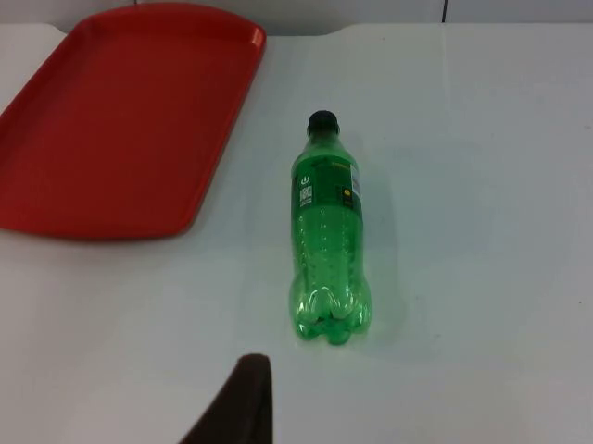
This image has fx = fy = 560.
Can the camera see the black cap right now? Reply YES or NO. YES.
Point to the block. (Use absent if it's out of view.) absent
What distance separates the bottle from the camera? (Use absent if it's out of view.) Close to 43 centimetres.
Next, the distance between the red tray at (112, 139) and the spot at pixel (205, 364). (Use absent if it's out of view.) 30 centimetres or so.
